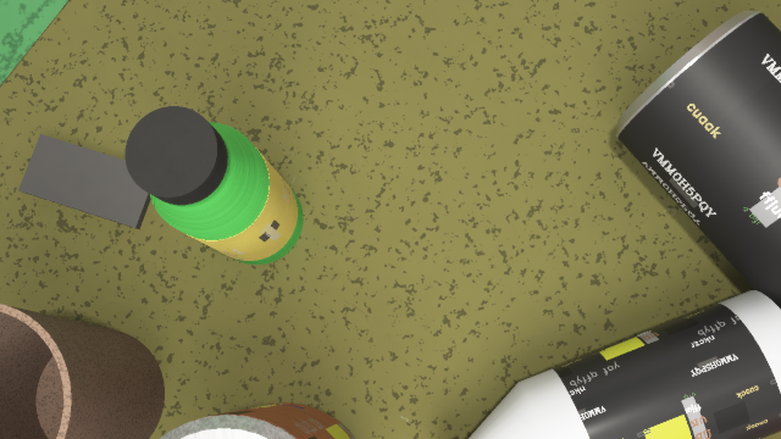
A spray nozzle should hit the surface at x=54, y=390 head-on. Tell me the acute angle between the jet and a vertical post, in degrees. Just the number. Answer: 0
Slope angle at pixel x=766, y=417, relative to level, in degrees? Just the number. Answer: 41
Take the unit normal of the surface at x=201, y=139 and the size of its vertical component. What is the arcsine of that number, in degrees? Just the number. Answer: 90
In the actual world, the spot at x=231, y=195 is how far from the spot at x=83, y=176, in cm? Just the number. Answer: 13.9
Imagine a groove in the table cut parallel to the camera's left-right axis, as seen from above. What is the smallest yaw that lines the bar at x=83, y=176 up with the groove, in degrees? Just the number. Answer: 18
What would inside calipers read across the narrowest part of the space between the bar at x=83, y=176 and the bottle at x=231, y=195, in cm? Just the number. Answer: 3.1
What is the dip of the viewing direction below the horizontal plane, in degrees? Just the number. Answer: 79
